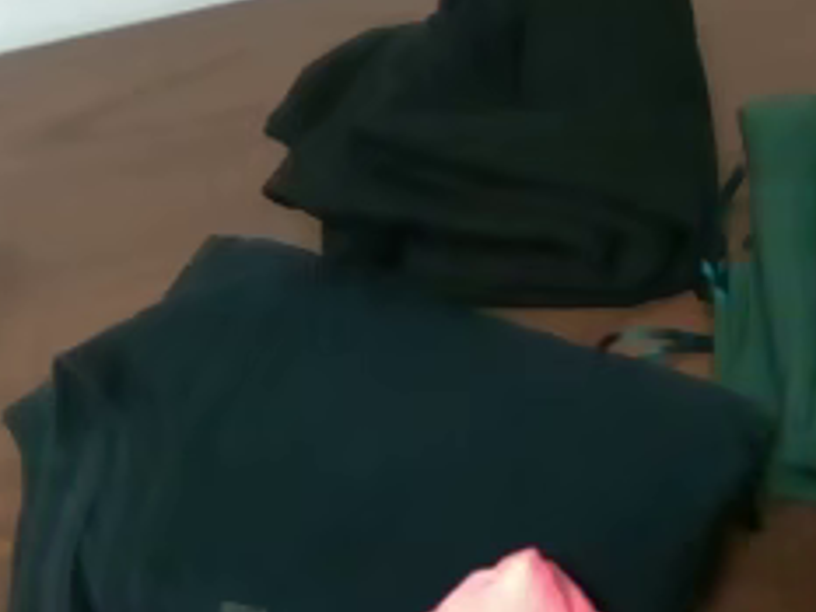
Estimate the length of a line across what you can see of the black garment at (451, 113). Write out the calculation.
Physical size ≈ 16.3 cm
Edges: (274, 113), (709, 113)
Size in the image = 709 - 274 = 435 px
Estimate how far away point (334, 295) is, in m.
0.333
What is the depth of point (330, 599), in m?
0.264
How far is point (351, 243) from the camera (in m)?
0.364
